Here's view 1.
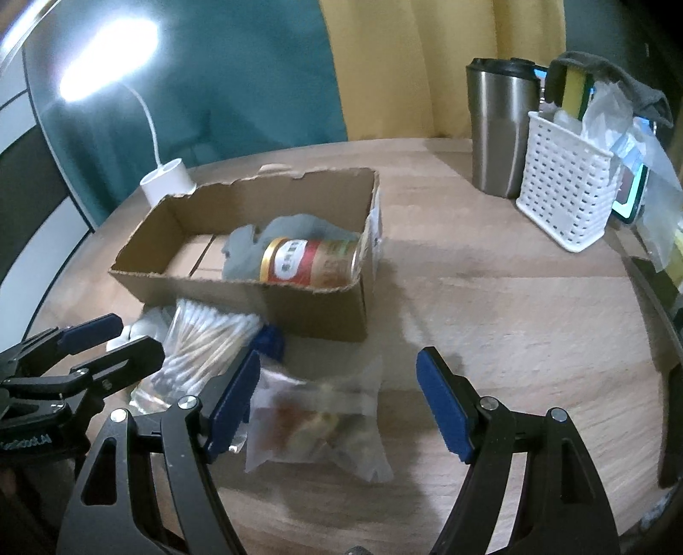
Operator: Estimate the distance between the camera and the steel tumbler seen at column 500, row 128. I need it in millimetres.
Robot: around 206mm
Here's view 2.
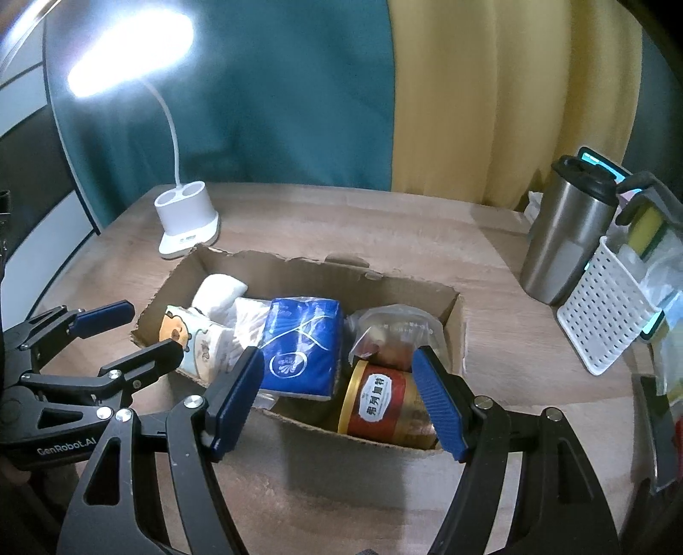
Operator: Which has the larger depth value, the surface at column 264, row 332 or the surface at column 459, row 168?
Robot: the surface at column 459, row 168
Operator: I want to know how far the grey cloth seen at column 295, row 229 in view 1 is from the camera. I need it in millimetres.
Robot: around 217mm
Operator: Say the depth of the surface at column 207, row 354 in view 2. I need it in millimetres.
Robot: around 175mm
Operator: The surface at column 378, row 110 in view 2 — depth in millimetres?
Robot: around 335mm
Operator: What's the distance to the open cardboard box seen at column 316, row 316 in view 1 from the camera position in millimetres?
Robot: around 157mm
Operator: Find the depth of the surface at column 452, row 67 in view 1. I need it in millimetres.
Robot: around 307mm
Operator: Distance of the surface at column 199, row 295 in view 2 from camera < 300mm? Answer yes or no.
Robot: yes
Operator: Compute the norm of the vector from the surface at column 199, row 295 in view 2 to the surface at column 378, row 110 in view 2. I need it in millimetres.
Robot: around 351mm
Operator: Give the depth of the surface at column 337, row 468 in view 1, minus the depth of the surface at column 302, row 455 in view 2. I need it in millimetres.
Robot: -45mm
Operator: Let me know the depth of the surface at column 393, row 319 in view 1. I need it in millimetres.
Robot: around 188mm
